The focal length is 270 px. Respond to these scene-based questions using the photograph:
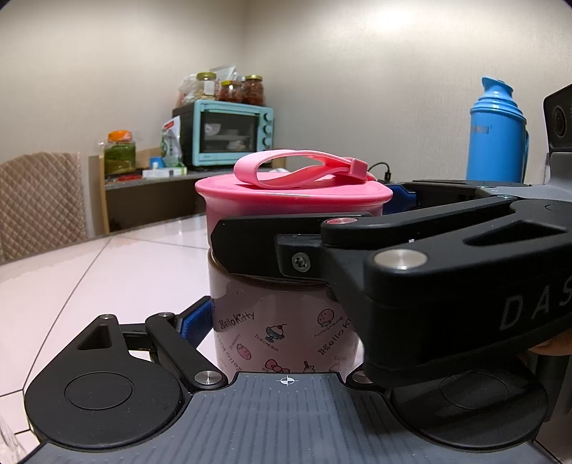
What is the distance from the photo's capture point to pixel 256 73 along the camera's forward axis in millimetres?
1298

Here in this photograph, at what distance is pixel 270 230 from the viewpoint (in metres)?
0.08

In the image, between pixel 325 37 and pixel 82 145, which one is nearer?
pixel 82 145

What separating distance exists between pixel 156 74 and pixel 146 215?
699 millimetres

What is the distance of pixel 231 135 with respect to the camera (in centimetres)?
116.7

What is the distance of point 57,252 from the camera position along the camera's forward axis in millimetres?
335

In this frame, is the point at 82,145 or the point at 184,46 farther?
the point at 184,46

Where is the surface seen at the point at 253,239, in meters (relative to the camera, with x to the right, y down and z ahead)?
(-0.011, 0.001, 0.083)

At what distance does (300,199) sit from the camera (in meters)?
0.08

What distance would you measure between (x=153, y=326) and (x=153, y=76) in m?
1.37

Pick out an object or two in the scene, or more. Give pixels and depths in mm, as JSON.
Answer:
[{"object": "blue flask", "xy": [497, 131], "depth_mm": 328}]

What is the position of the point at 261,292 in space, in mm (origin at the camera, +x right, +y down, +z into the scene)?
(-10, 21, 98)

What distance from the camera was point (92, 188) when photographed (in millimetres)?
926

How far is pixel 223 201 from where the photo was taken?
9.2cm

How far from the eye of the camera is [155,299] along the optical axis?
0.26m

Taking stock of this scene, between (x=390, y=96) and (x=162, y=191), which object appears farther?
(x=162, y=191)

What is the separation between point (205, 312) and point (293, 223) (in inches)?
2.65
